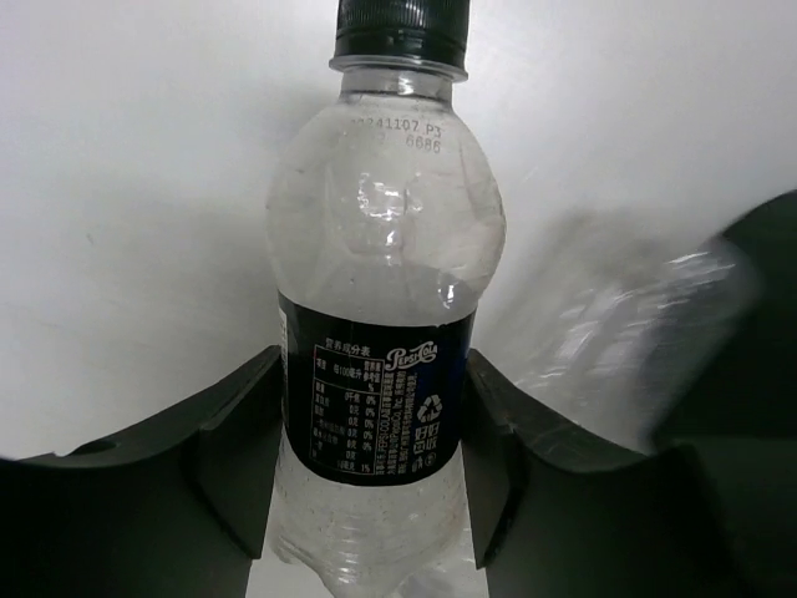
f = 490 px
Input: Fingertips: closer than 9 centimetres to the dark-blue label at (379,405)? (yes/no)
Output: Yes.
